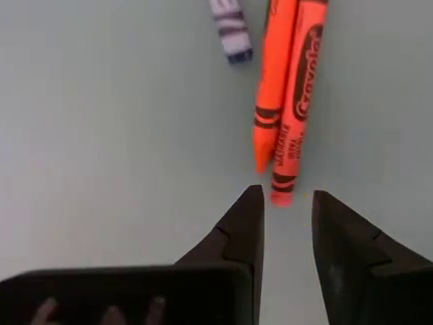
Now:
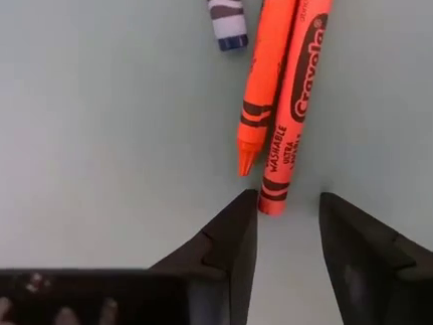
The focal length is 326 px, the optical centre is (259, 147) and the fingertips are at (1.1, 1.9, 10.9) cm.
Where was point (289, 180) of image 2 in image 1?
[295, 174]
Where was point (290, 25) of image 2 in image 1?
[291, 38]
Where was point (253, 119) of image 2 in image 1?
[266, 121]
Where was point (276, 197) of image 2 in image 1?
[284, 189]
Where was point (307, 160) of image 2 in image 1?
[311, 156]
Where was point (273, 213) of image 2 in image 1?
[281, 204]
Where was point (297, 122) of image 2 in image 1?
[299, 121]
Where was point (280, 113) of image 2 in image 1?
[285, 113]
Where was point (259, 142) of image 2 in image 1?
[272, 142]
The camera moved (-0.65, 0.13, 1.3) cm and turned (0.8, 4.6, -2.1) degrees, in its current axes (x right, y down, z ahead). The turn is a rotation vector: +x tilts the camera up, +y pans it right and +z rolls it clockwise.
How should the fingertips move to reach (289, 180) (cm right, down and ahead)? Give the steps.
Match in image 1: (295, 174)
Lens distortion: small
Without the rotation = (295, 174) rotated by (-0.8, -4.6, 2.1) degrees = (268, 179)
Parallax in x = 268 - 289 = -21 px
Pixels from centre = 268 - 259 = 9 px
Depth = (focal length * move right - pixels from centre * move ahead) / parallax = (326 * (-0.65) - 9 * 1.3) / (-21) = (-211.9 - 11.7) / (-21) = -223.6 / (-21) = 10.6 cm
Right of the camera = (x - centre x) * depth / focal length = (289 - 259) * 10.6 / 326 = 1.0 cm
Down from the camera = (y - centre y) * depth / focal length = (180 - 147) * 10.6 / 326 = 1.1 cm
Offset = (right, down, depth) - fingertips = (1.0, 1.1, 10.6) - (1.1, 1.9, 10.9) = (-0.1, -0.8, -0.3) cm
Between the fingers? yes
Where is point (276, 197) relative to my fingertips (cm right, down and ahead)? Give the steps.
Match in image 1: (284, 189)
Lens distortion: small
Without the rotation = (284, 189) rotated by (-0.8, -4.6, 2.1) degrees = (256, 194)
Parallax in x = 256 - 276 = -20 px
Pixels from centre = 256 - 259 = -3 px
Depth = (focal length * move right - pixels from centre * move ahead) / parallax = (326 * (-0.65) - (-3) * 1.3) / (-20) = (-211.9 - (-3.9)) / (-20) = -208 / (-20) = 10.4 cm
Right of the camera = (x - centre x) * depth / focal length = (276 - 259) * 10.4 / 326 = 0.5 cm
Down from the camera = (y - centre y) * depth / focal length = (197 - 147) * 10.4 / 326 = 1.6 cm
Offset = (right, down, depth) - fingertips = (0.5, 1.6, 10.4) - (1.1, 1.9, 10.9) = (-0.6, -0.3, -0.5) cm
Between the fingers? yes
